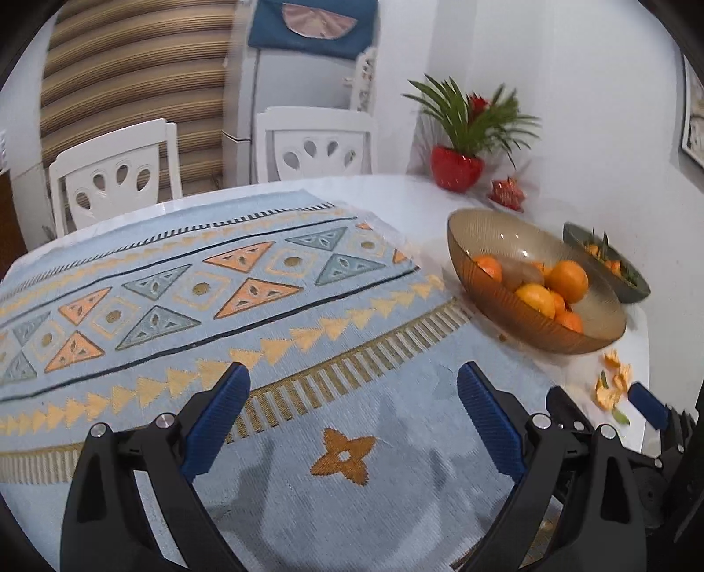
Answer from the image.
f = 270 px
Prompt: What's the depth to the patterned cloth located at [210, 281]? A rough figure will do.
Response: roughly 25 cm

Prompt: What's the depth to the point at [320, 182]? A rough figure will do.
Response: roughly 57 cm

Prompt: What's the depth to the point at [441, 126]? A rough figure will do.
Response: roughly 70 cm

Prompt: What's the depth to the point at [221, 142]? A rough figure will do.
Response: roughly 136 cm

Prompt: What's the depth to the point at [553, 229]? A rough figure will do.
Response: roughly 60 cm

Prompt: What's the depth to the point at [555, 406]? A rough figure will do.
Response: roughly 12 cm

